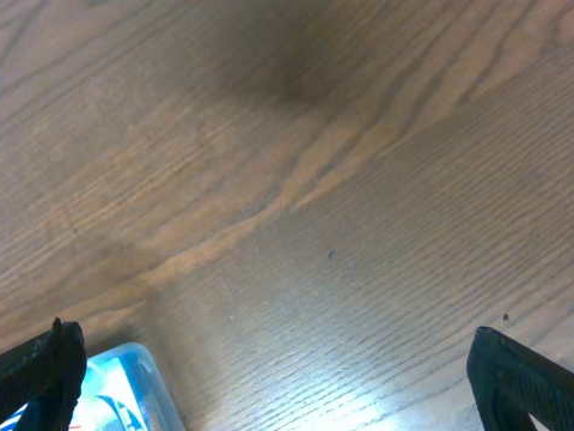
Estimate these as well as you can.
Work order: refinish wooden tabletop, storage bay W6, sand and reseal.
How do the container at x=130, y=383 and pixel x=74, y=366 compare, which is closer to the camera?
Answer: pixel x=74, y=366
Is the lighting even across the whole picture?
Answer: No, there is a bright glare near the bottom and a soft shadow near the top.
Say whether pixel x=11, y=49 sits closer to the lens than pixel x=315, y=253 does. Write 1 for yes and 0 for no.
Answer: 0
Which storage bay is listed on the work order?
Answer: The work order lists storage bay W6.
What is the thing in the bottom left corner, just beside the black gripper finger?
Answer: A clear bluish plastic item
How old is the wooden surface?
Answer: Can't tell from the photo
